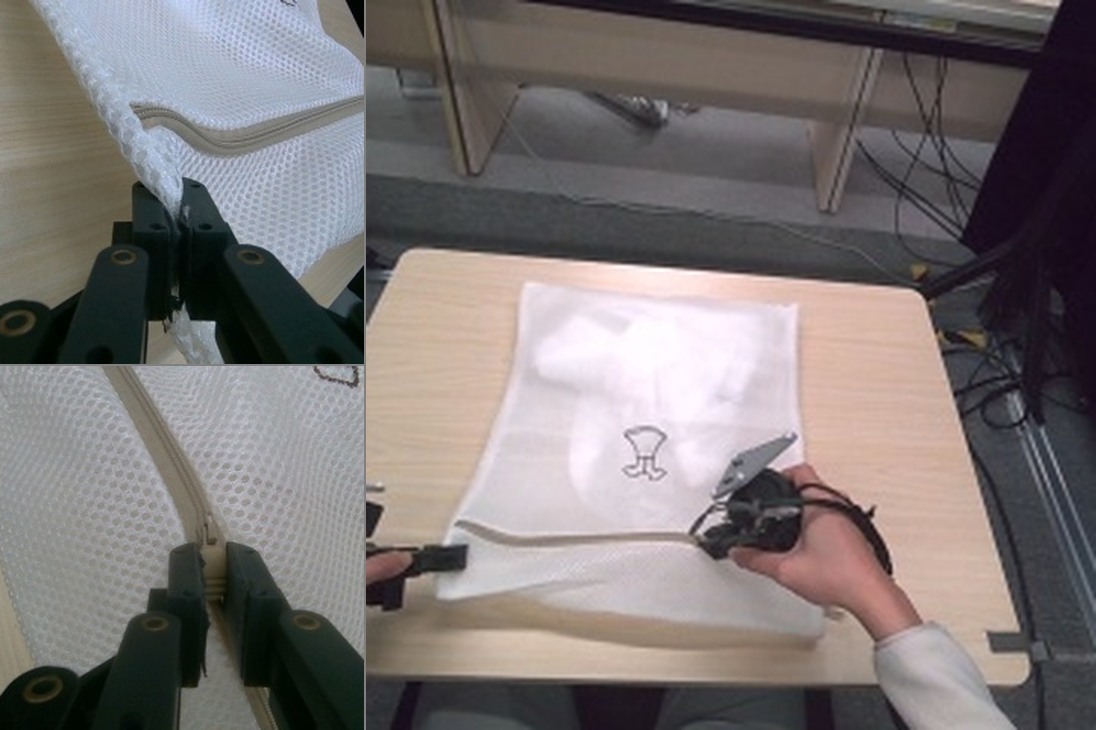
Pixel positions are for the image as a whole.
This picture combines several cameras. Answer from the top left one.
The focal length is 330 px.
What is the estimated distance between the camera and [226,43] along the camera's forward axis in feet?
0.769

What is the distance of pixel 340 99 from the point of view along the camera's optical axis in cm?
25.2

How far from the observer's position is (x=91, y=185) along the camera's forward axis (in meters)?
0.150

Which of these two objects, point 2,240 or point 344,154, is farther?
point 344,154

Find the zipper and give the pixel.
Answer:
(241,137)

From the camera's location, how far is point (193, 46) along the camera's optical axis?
0.221m

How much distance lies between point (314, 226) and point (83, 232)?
0.123m

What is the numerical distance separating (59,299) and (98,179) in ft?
0.183

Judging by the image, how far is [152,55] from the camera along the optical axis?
193 mm

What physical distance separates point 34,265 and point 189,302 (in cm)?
7.2

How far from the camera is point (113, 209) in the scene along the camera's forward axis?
15.4 cm

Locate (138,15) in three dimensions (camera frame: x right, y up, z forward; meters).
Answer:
(-0.027, 0.101, 0.197)

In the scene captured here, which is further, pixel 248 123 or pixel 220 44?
pixel 220 44

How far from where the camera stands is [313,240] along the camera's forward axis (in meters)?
0.184

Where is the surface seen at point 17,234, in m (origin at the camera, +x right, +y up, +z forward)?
(-0.065, -0.021, 0.122)

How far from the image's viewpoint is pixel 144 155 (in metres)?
0.097

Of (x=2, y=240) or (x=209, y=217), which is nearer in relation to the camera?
(x=209, y=217)

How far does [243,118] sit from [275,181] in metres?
0.041
